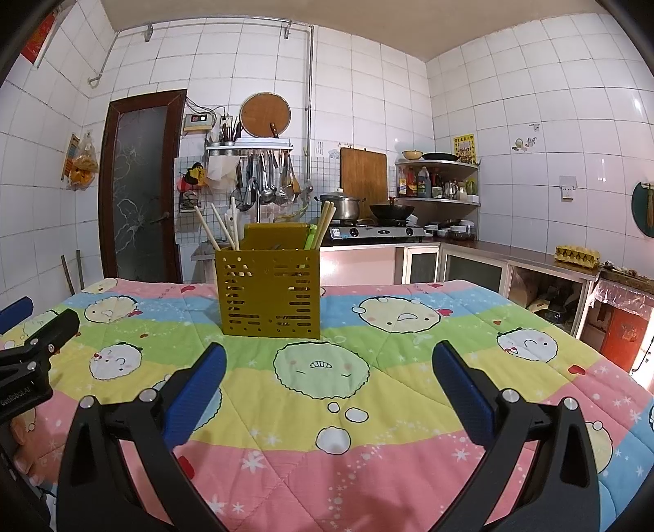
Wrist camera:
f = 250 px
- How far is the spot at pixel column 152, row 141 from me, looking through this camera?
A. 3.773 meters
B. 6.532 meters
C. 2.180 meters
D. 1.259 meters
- D
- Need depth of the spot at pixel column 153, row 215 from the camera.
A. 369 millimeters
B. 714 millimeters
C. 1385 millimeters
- C
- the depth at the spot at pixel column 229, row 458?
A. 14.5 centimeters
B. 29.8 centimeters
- A
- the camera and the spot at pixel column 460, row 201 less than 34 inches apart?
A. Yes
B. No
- B
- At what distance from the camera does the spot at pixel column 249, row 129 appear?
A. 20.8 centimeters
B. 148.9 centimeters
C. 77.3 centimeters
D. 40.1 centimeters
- B
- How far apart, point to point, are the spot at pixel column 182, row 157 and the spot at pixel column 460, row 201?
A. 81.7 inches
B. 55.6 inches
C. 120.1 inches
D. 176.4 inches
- A
